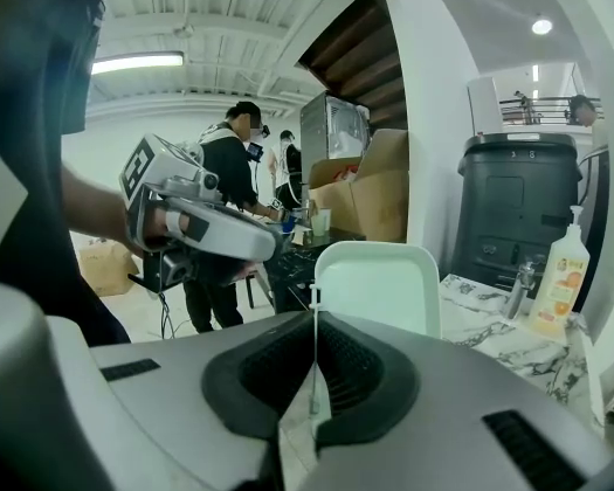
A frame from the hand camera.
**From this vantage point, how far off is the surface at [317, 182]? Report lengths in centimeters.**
116.5 cm

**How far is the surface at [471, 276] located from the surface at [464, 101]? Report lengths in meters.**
1.542 m

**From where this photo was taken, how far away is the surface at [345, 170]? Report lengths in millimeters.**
1110 mm

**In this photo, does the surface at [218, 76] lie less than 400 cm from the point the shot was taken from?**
yes

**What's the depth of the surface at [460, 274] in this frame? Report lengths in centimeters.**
69.2 cm

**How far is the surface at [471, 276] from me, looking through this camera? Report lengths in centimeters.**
62.9 cm

